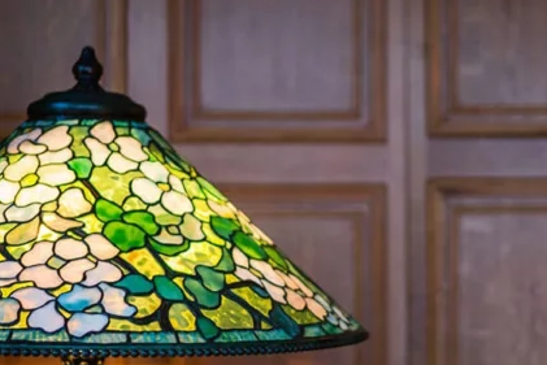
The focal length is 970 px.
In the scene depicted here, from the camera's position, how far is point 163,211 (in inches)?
40.4

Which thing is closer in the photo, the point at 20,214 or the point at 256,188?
the point at 20,214

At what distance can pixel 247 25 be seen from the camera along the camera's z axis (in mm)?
2027

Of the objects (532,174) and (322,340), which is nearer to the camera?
(322,340)

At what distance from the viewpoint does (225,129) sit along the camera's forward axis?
2008mm

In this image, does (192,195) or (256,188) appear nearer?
(192,195)

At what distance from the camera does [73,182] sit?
3.40 ft

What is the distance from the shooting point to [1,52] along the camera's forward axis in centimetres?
207

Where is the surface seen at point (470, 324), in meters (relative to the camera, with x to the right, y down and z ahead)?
(0.40, 0.29, 1.93)

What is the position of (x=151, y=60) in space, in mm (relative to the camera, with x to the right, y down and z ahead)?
(-242, -244, 2021)

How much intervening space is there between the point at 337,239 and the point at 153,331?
43.7 inches

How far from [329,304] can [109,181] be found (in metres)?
0.26

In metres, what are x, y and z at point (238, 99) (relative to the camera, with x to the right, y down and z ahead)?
(-0.07, -0.17, 2.02)

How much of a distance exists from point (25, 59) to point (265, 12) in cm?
50

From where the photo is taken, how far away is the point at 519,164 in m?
1.94

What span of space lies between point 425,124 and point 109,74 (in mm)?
643

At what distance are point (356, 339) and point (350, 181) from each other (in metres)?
0.97

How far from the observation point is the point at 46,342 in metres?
0.88

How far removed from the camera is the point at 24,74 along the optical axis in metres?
2.06

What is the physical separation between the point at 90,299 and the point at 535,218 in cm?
124

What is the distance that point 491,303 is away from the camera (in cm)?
193
